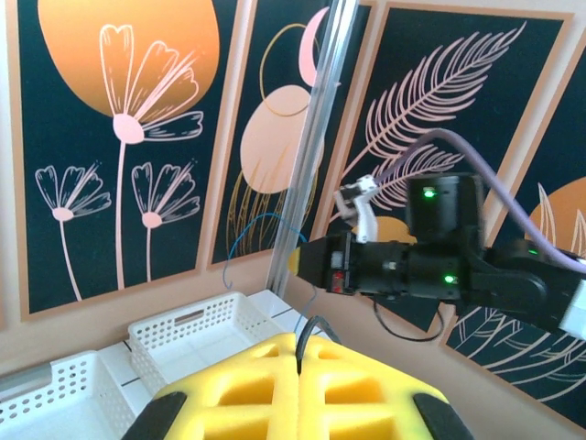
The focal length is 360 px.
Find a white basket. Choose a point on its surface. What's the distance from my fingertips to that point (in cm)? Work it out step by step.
Where the fingertips would meet: pixel (296, 354), depth ≈ 9.4 cm
White basket: pixel (181, 341), depth ≈ 71.8 cm
Ahead = object depth − fingertip depth = 71.8 − 9.4 = 62.4 cm
Right of the fingertips ≈ -21.9 cm
Down from the fingertips ≈ 20.3 cm
Straight-line distance = √(ahead² + right² + down²) = √(62.4² + (-21.9)² + 20.3²) = 69.2 cm
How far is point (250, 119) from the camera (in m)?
0.732
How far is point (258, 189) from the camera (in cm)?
83.8
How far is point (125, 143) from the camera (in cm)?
56.3
